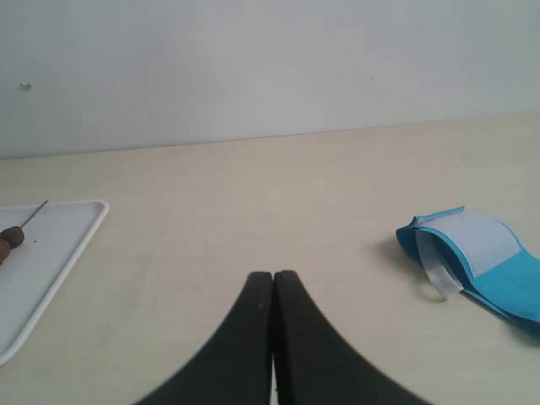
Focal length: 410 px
Between the spot at pixel (80, 132) and the blue pouch at (481, 262), the nearer to the camera turns out to be the blue pouch at (481, 262).
The estimated depth of the spot at pixel (391, 293) from the camera is 37.1 cm.
The range from the camera to the spot at pixel (489, 100) is 64.8 cm.
The estimated distance from the spot at pixel (391, 293) to the blue pouch at (481, 262) is 8.0 cm.
